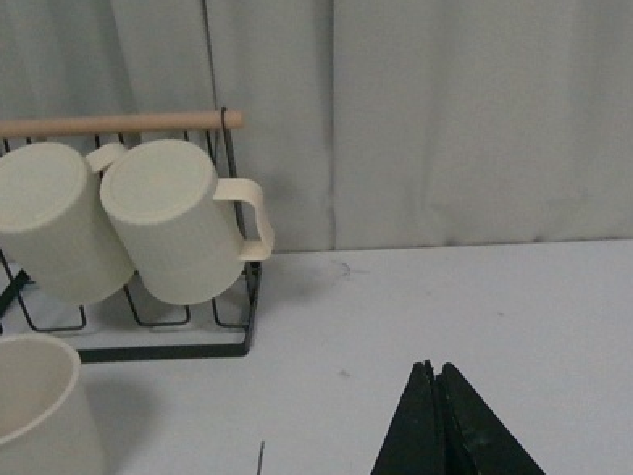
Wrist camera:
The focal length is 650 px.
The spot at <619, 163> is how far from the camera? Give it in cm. That's 56.5 centimetres.
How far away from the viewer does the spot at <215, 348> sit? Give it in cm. That's 50.9 centimetres.
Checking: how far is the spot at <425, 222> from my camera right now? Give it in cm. About 61.5 centimetres.
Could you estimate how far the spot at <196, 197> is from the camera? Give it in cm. It's roughly 41.4 centimetres from the lens.
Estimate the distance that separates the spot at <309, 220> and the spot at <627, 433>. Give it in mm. About 325 millimetres.
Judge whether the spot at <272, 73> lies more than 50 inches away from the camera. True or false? false
